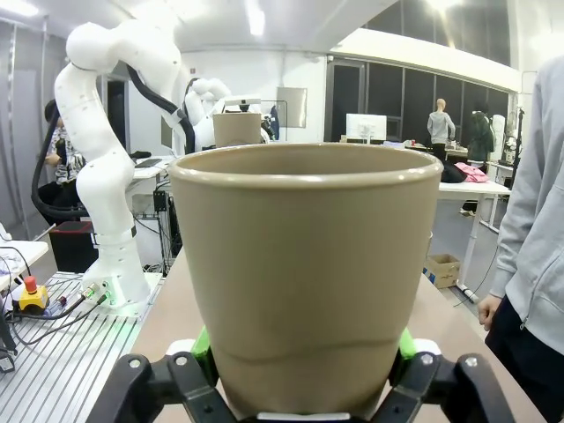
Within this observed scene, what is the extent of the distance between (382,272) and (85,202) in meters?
0.759

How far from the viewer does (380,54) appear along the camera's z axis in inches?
197.18

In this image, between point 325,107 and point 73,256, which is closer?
point 73,256

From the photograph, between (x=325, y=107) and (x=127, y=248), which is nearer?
(x=127, y=248)

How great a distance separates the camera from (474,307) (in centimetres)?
203.9

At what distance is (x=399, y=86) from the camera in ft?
17.375

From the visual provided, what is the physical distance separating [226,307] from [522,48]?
6.869 metres

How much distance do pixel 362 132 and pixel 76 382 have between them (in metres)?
5.125

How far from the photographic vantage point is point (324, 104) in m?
5.386

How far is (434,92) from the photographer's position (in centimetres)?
528.7

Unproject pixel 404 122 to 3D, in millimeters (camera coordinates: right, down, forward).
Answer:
(2322, -1958, 5499)

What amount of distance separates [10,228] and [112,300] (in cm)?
329.6

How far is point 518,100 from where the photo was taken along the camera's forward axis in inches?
183.62

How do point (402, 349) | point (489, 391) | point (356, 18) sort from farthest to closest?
point (356, 18), point (402, 349), point (489, 391)

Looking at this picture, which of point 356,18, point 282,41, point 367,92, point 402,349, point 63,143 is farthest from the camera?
point 367,92

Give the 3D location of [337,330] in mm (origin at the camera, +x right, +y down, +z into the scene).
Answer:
(13, 25, 72)

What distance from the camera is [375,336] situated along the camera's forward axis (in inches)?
3.04

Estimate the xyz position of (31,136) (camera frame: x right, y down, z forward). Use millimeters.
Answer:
(-3090, -1103, 2948)

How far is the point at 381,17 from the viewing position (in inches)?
186.41

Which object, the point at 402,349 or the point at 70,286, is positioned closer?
the point at 402,349

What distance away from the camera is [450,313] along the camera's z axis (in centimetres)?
54.8

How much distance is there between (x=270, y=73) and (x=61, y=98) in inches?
205.08

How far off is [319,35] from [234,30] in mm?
1321
